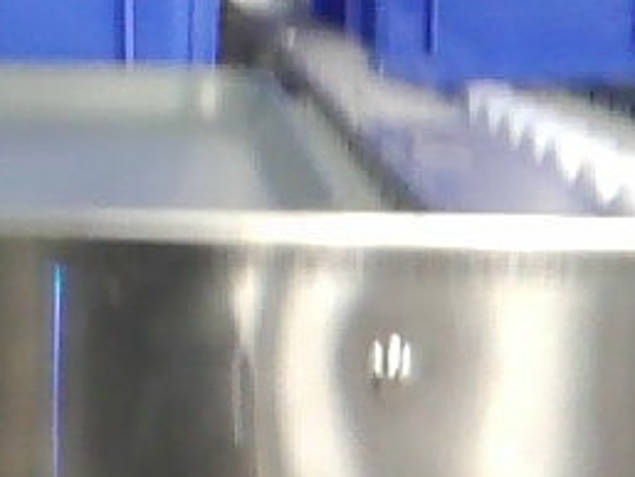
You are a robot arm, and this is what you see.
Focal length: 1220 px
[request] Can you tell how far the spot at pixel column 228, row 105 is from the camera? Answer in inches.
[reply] 17.7 inches
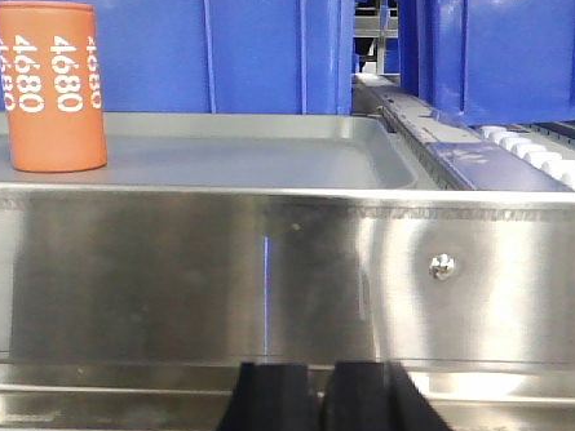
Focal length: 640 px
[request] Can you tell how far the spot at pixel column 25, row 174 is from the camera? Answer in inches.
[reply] 12.9 inches
